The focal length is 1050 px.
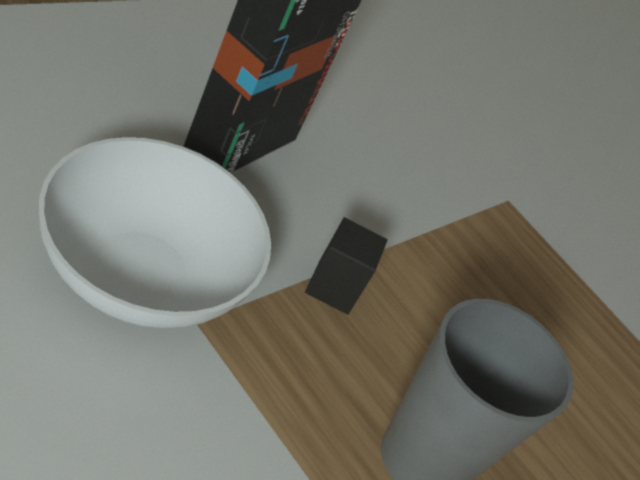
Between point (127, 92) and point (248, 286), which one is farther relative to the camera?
point (127, 92)

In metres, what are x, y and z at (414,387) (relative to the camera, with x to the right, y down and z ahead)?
(0.053, 0.083, 0.592)

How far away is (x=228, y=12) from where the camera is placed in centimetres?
88.4

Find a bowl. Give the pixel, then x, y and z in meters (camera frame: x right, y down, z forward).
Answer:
[152, 232], at (-0.109, -0.005, 0.683)

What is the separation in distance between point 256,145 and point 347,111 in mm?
126

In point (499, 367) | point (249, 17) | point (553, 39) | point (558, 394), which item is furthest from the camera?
point (553, 39)

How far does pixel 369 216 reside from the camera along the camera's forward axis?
0.777 metres

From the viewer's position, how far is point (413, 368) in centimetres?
69.2

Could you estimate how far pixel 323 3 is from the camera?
671 mm

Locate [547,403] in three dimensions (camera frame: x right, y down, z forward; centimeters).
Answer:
(12.7, 9.1, 58.6)

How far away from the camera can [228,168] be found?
744 millimetres

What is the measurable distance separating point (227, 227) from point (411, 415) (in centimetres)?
18.0

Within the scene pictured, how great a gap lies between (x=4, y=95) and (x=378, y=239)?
0.277 m

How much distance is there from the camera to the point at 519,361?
2.007 feet

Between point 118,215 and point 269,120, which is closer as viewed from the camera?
point 118,215

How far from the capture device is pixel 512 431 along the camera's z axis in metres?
0.554

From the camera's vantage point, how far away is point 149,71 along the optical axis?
2.611 ft

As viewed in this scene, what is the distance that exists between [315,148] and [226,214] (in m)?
0.144
